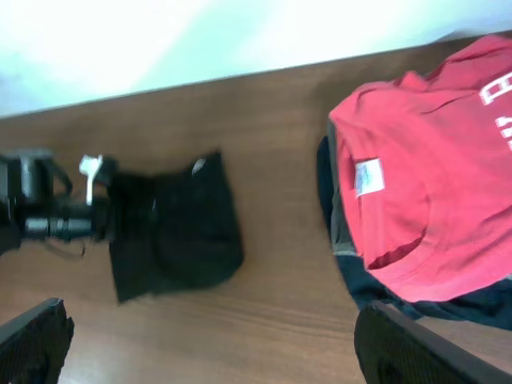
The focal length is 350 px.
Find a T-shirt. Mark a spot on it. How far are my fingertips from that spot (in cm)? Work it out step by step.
Where the fingertips would meet: pixel (211, 318), depth ≈ 9.5 cm
T-shirt: pixel (446, 134), depth ≈ 36.4 cm
Forward = object depth - fingertip depth = 36.4 - 9.5 = 26.9 cm
Right of the fingertips ≈ 24.8 cm
Down from the fingertips ≈ -9.4 cm
Straight-line distance = sqrt(forward^2 + right^2 + down^2) = sqrt(26.9^2 + 24.8^2 + (-9.4)^2) = 37.8 cm
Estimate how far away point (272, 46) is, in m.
0.554
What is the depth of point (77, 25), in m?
0.562
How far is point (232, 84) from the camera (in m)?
0.639
